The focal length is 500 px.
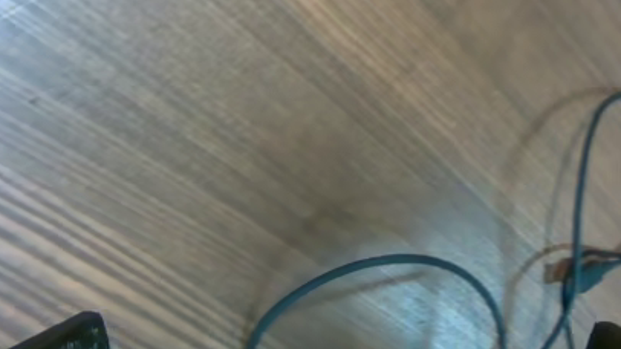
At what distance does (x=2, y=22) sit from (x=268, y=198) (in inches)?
4.70

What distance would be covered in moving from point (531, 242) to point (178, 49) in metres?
0.223

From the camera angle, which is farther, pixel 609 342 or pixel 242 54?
pixel 242 54

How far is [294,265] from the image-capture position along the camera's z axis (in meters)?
0.237

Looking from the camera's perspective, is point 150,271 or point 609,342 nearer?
point 609,342

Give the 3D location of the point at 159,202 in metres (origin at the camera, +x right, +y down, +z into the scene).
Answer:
(-0.062, 0.012, 0.212)

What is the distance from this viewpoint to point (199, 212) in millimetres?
218

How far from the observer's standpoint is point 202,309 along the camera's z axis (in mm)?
225

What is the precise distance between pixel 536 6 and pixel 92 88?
0.746 feet

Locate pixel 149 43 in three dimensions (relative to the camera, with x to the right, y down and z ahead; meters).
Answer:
(-0.063, -0.052, 0.202)

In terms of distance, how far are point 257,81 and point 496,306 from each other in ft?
0.622

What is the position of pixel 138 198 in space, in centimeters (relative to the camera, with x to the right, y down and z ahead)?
(-7.0, 1.0, 20.9)

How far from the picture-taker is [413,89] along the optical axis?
0.804 ft

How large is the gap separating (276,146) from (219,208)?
3.7 centimetres

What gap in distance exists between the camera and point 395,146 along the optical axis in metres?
0.246

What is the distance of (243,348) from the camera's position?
0.234m

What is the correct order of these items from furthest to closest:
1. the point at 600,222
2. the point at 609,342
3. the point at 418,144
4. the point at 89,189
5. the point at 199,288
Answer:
the point at 600,222 > the point at 418,144 > the point at 199,288 > the point at 89,189 > the point at 609,342

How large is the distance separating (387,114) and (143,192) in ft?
0.384

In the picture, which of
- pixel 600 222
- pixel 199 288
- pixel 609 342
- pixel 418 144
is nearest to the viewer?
pixel 609 342

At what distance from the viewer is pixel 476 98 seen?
0.851ft

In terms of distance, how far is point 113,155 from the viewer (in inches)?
8.00

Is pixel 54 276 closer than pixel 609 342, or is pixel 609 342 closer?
pixel 609 342

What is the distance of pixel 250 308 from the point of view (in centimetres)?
23.2
